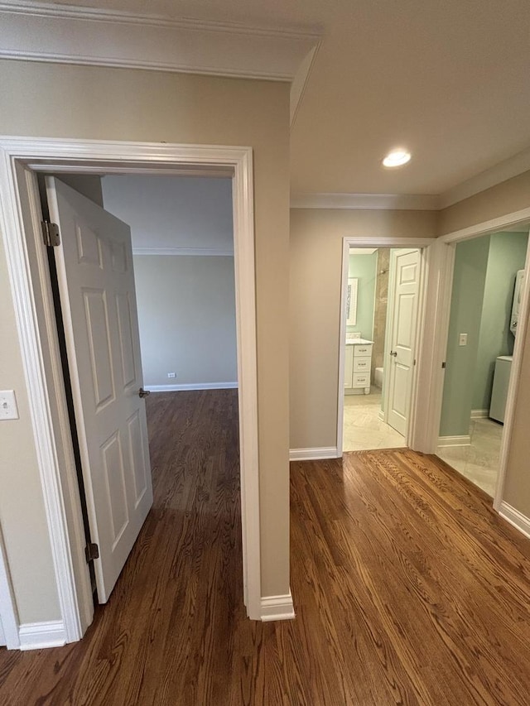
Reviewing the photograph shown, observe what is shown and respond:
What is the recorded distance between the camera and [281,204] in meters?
1.14

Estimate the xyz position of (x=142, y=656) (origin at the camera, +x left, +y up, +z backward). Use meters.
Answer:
(0.53, -1.32, -1.27)

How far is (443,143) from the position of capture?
1.71 meters

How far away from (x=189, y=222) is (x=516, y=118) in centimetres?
300

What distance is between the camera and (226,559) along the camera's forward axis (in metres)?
1.77

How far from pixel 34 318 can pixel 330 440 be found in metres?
2.54

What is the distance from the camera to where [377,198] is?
2.54 metres

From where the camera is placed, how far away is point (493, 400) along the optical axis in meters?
3.74

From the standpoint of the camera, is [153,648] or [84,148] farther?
[153,648]

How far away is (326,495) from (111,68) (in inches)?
107

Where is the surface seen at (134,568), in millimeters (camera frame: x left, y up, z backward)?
(762, -1258, -1708)

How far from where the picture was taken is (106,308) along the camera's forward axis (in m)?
1.58

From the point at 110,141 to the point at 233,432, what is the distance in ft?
10.1

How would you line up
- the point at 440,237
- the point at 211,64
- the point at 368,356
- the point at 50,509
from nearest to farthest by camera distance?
the point at 211,64 → the point at 50,509 → the point at 440,237 → the point at 368,356

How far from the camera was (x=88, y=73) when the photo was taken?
1.01m

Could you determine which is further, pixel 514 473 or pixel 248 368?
pixel 514 473

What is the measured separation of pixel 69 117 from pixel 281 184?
30.4 inches

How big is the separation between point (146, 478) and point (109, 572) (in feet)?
2.13

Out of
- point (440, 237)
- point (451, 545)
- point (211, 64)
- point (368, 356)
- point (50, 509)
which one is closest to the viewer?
point (211, 64)

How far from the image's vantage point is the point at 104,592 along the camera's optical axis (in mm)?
1466

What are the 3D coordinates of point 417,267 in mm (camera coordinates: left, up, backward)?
(-1497, 836, -2863)

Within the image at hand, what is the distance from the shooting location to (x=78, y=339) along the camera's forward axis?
1307mm
